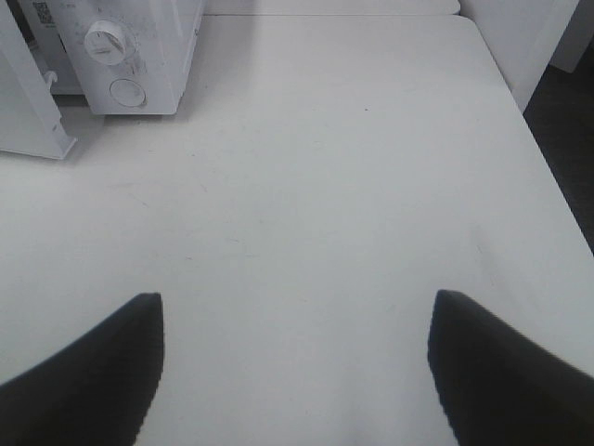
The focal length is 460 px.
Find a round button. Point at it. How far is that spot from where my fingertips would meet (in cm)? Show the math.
Where the fingertips would meet: pixel (297, 326), depth ≈ 12.0 cm
Round button: pixel (126, 92), depth ≈ 48.9 cm
Forward = object depth − fingertip depth = 48.9 − 12.0 = 36.9 cm
Right of the fingertips ≈ -17.8 cm
Down from the fingertips ≈ -15.0 cm
Straight-line distance = √(forward² + right² + down²) = √(36.9² + (-17.8)² + (-15.0)²) = 43.6 cm
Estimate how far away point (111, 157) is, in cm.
49.5
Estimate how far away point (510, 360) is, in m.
0.084
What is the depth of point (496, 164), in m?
0.495
